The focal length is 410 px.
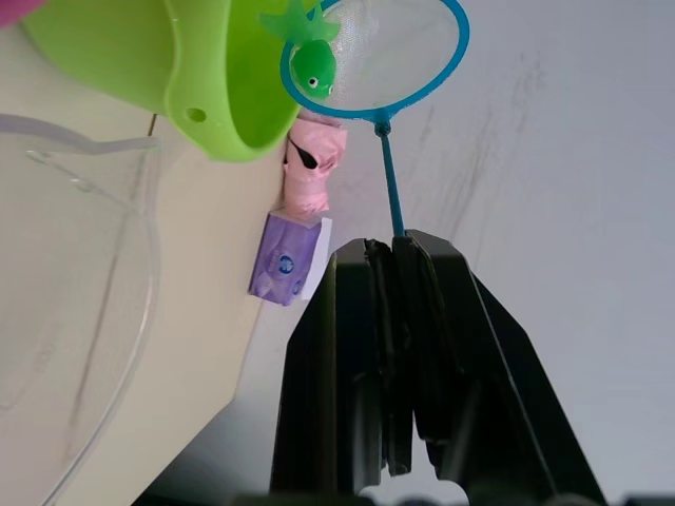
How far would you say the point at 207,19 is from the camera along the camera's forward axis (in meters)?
0.13

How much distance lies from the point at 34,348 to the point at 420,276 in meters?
0.27

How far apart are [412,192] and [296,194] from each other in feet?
0.64

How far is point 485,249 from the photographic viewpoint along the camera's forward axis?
2.182 feet

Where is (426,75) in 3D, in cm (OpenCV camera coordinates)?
(3.6, -7.0, 16.4)

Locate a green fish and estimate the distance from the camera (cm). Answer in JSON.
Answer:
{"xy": [311, 63], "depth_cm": 15.6}

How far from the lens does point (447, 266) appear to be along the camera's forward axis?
0.07 metres

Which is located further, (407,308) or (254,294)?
(254,294)

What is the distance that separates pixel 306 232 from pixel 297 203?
0.155ft

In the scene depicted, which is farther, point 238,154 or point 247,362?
point 247,362

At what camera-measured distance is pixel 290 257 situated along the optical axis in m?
0.60

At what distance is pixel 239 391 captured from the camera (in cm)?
76.5

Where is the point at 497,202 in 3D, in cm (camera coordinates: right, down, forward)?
(25.2, -7.4, 65.0)

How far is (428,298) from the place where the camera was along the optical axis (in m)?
0.07

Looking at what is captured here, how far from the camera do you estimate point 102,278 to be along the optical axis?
11.01 inches

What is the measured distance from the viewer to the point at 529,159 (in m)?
0.63

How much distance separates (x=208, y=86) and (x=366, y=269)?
0.336ft

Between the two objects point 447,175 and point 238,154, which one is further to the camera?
point 447,175
